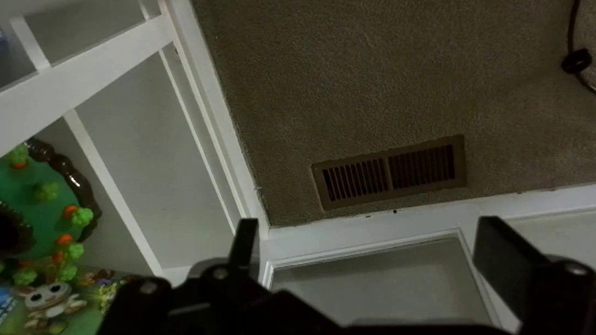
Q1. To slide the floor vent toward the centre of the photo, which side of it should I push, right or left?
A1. right

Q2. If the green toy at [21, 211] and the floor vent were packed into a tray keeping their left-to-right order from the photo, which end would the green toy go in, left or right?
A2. left

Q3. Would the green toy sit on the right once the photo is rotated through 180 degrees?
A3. yes

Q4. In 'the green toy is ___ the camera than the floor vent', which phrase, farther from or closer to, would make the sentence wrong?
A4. farther from

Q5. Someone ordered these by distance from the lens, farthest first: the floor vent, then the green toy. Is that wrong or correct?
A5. correct

